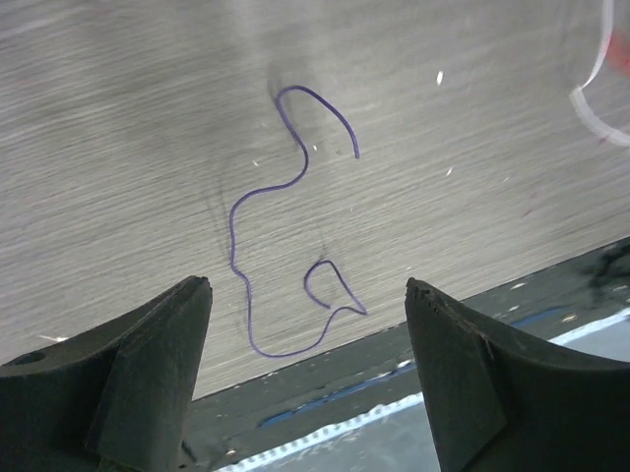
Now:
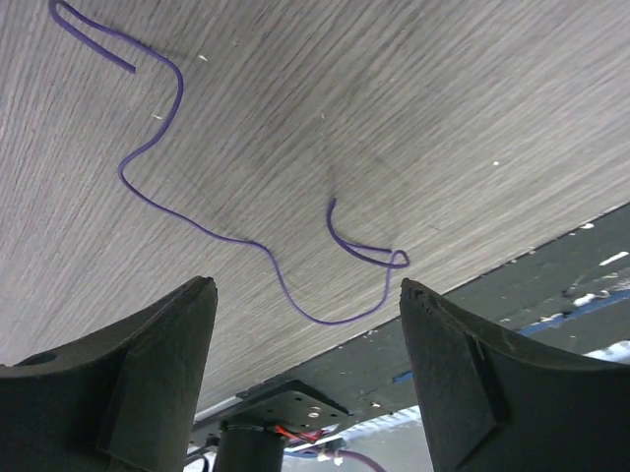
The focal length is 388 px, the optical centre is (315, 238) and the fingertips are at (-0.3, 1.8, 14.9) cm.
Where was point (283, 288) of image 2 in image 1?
[242, 319]
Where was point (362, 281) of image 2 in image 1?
[295, 327]
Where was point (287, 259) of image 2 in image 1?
[257, 296]
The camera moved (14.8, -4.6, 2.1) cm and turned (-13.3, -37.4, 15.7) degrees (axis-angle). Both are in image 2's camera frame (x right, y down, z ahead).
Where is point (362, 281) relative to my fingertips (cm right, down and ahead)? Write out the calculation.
Same point in image 1: (295, 327)
Lens distortion: small
With the camera's turn undone = (295, 327) rotated by (13.3, 37.4, -15.7) degrees = (594, 204)
Parallax in x = 594 - 362 = 232 px
Pixels from centre = 594 - 315 = 279 px
Depth = (focal length · move right - pixels from centre · move ahead) / parallax = (388 · 14.8 - 279 · 2.1) / 232 = (5742.4 - 585.9) / 232 = 5156.5 / 232 = 22.2 cm
Right of the camera = (x - centre x) · depth / focal length = (362 - 315) · 22.2 / 388 = 2.7 cm
Down from the camera = (y - centre y) · depth / focal length = (281 - 238) · 22.2 / 388 = 2.5 cm
From the fingertips = (right, down, depth) - fingertips = (2.7, 2.5, 22.2) - (-0.3, 1.8, 14.9) = (3.0, 0.7, 7.3) cm
Is that point where the fingertips would close? no
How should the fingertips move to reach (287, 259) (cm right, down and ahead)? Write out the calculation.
Same point in image 1: (257, 296)
Lens distortion: small
With the camera's turn undone = (257, 296) rotated by (13.3, 37.4, -15.7) degrees = (534, 181)
Parallax in x = 534 - 287 = 247 px
Pixels from centre = 534 - 315 = 219 px
Depth = (focal length · move right - pixels from centre · move ahead) / parallax = (388 · 14.8 - 219 · 2.1) / 247 = (5742.4 - 459.9) / 247 = 5282.5 / 247 = 21.4 cm
Right of the camera = (x - centre x) · depth / focal length = (287 - 315) · 21.4 / 388 = -1.5 cm
Down from the camera = (y - centre y) · depth / focal length = (259 - 238) · 21.4 / 388 = 1.2 cm
From the fingertips = (right, down, depth) - fingertips = (-1.5, 1.2, 21.4) - (-0.3, 1.8, 14.9) = (-1.2, -0.6, 6.5) cm
Is that point where the fingertips would close? no
